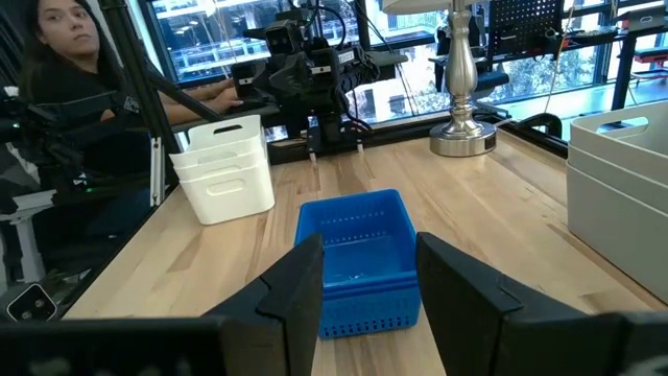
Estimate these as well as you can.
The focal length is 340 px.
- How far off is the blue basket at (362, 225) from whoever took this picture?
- 40.8 centimeters
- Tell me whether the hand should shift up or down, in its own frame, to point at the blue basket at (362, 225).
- down
